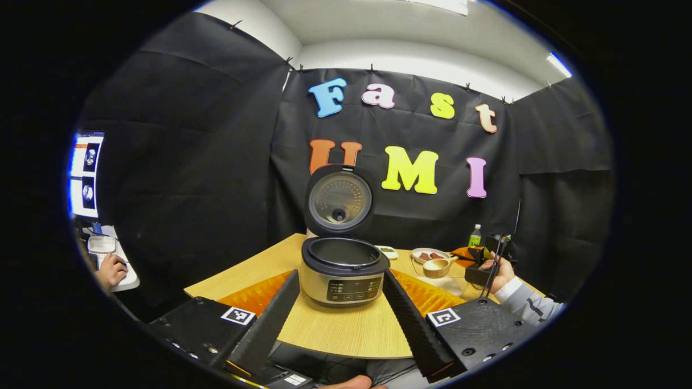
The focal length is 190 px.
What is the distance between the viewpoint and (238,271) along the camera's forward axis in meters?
0.433

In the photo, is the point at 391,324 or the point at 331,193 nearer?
the point at 391,324

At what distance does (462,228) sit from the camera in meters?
0.936

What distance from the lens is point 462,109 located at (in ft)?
3.106

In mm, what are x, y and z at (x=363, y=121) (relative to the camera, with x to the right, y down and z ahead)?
(108, -513, 1042)

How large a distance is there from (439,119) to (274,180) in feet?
3.786

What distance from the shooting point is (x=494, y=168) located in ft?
2.893

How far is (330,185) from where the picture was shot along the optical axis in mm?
545

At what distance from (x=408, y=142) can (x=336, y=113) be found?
1.614 feet

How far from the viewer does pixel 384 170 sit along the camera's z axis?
1.026 m

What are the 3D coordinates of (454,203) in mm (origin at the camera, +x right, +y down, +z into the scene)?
(654, 59, 956)

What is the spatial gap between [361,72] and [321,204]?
1.159 metres

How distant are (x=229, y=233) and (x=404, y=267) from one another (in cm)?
90.8

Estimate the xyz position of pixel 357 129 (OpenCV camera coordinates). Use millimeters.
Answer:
(68, -450, 1045)

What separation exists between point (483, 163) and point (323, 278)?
1.167 m

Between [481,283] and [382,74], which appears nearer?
[481,283]

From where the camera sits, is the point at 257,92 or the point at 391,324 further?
the point at 257,92

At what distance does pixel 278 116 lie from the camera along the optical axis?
1031 mm

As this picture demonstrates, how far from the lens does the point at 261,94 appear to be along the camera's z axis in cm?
86.6

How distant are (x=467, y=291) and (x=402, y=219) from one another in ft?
2.058

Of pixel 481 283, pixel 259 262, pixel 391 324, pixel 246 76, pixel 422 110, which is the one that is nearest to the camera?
pixel 391 324

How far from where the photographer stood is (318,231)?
0.540m

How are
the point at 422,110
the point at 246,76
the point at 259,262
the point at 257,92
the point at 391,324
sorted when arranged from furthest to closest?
the point at 422,110, the point at 257,92, the point at 246,76, the point at 259,262, the point at 391,324
